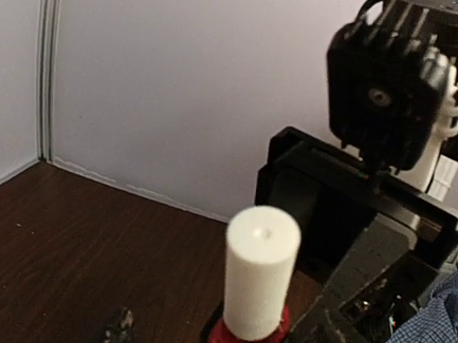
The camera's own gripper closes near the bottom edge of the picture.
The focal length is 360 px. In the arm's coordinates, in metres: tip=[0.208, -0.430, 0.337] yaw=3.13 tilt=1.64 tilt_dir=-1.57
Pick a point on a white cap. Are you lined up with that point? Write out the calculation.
White cap: at (263, 235)
Where the gripper would land, going straight down: (227, 328)
Offset right in the image ≈ 0.001 m
Offset up in the image ≈ -0.009 m (measured in the arm's xy plane; from this camera angle, the point appears above the landing spot)
Image right, in the arm's axes = (cos(yaw), sin(yaw)) = (cos(3.13), sin(3.13)) = (-1.000, 0.012)
Image up, in the arm's axes = (-sin(yaw), cos(yaw)) = (-0.012, -1.000)
Move = offset right × image right + offset up × image up = 0.001 × (-1.000, 0.012) + (-0.009) × (-0.012, -1.000) = (-0.001, 0.009) m
New position = tip + move = (0.208, -0.430) + (-0.001, 0.009) = (0.207, -0.421) m
Length of the move = √((-0.001)² + 0.009²) = 0.009 m
Lined up (within 0.02 m)? 0.009 < 0.02, so yes
